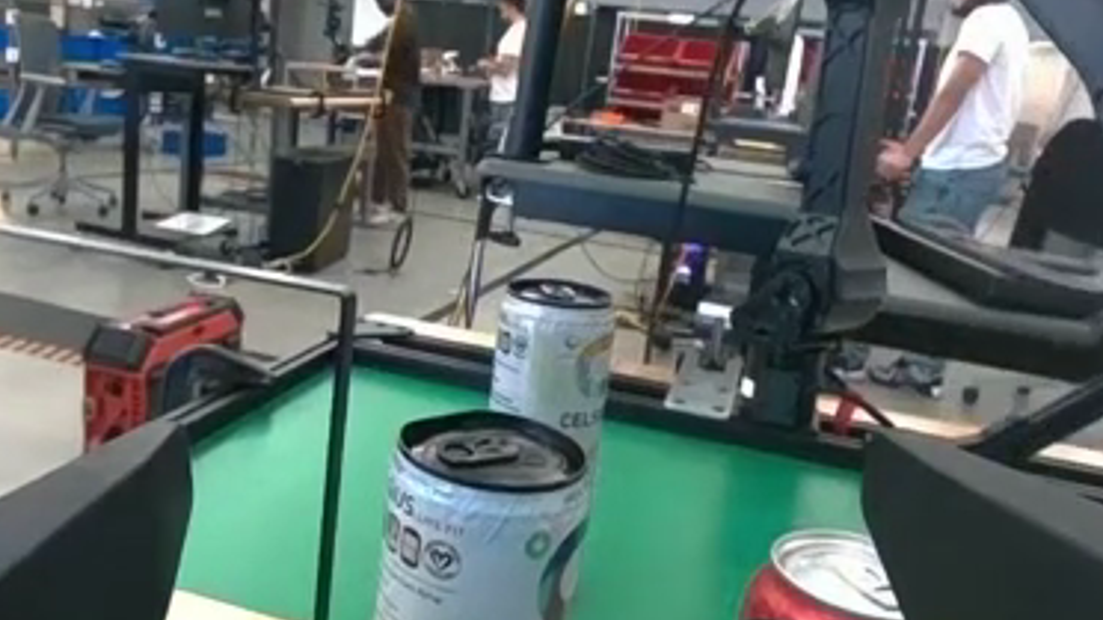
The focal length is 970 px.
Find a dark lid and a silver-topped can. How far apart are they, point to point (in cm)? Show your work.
Dark lid: pixel (499, 452), depth ≈ 26.7 cm
Silver-topped can: pixel (558, 310), depth ≈ 45.0 cm
Difference in the image plane ≈ 5.4 cm
Depth difference = 45.0 - 26.7 = 18.3 cm
Distance = sqrt(difference in the image plane^2 + depth difference^2) = sqrt(5.4^2 + 18.3^2) = 19.1 cm
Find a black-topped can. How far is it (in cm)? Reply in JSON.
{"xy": [484, 523], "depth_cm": 24.7}
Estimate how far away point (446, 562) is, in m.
0.25
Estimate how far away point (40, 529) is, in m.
0.08
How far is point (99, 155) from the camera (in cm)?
547.2
